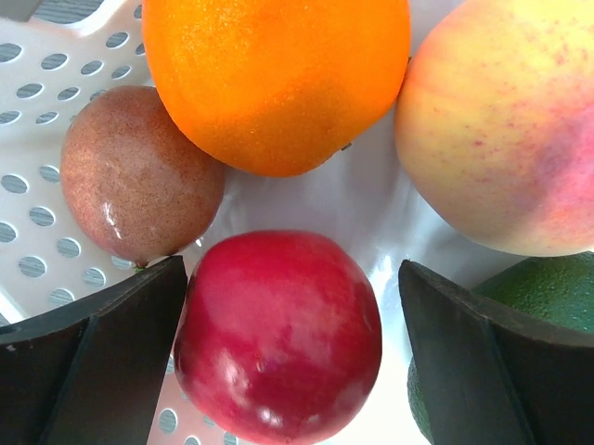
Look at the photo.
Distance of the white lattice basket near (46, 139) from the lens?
142 mm.
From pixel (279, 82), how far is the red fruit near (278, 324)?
66 mm.
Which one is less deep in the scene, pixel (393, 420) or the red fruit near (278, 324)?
The red fruit near (278, 324).
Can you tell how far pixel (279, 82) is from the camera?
90 mm.
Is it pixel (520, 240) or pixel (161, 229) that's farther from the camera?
Pixel (161, 229).
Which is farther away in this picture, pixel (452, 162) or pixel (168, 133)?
Pixel (168, 133).
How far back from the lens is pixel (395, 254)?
165 mm.
